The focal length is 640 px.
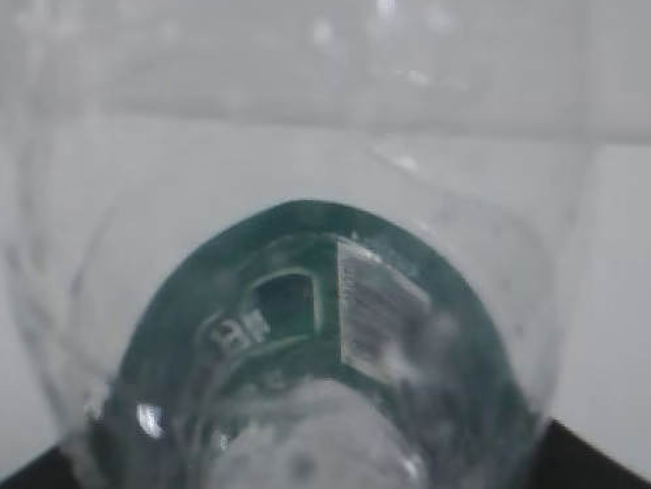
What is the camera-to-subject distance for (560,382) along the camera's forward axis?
0.261 metres

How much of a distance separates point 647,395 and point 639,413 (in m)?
0.011

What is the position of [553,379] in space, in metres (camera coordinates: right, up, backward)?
(0.091, -0.054, -0.261)

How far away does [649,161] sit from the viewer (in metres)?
0.395

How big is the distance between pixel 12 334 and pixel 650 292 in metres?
0.290

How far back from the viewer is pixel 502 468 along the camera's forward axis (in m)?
0.077

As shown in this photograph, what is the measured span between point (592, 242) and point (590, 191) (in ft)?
0.164

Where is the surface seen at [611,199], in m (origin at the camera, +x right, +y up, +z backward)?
(0.160, 0.026, -0.363)

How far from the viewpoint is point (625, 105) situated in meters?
0.425

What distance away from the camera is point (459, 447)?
93 mm

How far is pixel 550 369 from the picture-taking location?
0.882 ft

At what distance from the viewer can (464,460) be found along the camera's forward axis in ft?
0.298

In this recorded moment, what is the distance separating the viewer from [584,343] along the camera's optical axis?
0.277 metres

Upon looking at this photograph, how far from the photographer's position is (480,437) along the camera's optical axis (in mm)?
86

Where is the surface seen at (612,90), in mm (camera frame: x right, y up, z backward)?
(187, 100, -419)
